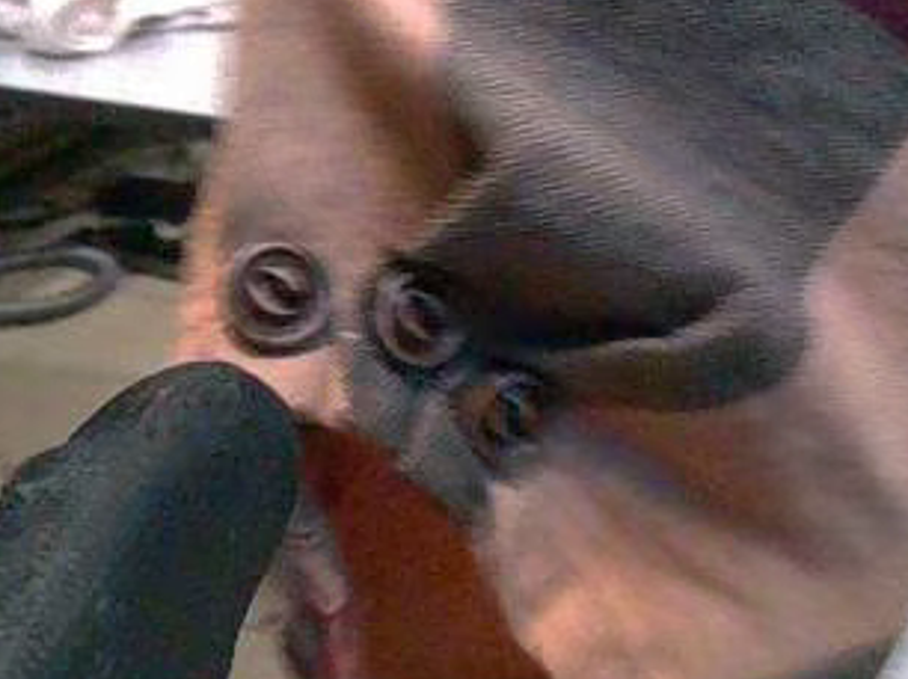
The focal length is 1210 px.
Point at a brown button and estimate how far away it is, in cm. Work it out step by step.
Location: (277, 286)
Endpoints: (278, 244), (278, 354)
Size in the image = 354 - 244 = 110 px
Real size ≈ 1.1 cm
Depth = focal length * real size / size in the image = 1210 * 1.1 / 110 = 12.1 cm
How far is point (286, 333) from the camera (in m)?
0.116
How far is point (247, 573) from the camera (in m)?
0.090
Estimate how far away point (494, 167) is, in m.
0.107
